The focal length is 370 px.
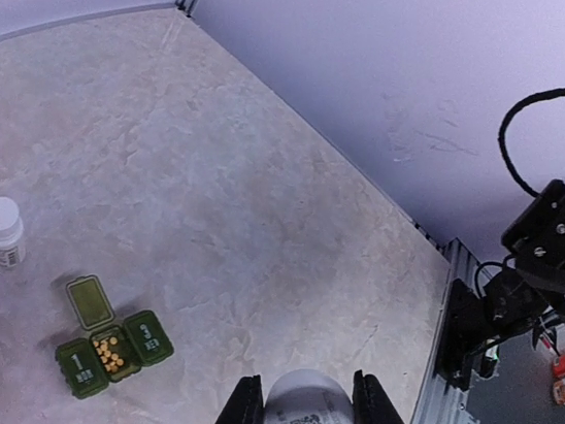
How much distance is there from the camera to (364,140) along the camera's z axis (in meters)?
0.66

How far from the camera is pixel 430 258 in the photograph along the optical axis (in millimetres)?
570

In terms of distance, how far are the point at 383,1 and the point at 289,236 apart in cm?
41.5

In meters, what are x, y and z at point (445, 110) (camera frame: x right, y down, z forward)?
(0.275, -0.172, 0.559)

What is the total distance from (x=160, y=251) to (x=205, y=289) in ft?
0.18

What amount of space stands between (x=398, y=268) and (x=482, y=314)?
0.14 m

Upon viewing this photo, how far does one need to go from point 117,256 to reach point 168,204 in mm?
84

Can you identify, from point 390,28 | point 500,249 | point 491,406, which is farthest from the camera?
point 500,249

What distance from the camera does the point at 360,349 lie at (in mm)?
386

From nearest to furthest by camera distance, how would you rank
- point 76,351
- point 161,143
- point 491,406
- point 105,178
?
point 76,351
point 105,178
point 161,143
point 491,406

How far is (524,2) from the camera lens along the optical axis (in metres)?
0.40

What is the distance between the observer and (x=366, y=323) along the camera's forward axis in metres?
0.41

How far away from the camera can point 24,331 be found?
222 mm

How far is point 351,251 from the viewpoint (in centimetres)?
47.3

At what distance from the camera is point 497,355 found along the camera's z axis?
1.674 ft

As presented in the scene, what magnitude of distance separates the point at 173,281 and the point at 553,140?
602 millimetres

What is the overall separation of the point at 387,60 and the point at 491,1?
0.21m

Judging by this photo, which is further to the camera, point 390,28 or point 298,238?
point 390,28

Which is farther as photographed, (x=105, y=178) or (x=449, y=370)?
(x=449, y=370)

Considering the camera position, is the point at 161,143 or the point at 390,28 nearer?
the point at 161,143

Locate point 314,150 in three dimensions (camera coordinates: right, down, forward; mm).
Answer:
(51, -97, 566)

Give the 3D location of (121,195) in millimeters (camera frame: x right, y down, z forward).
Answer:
(-161, -16, 340)

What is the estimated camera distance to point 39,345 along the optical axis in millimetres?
224
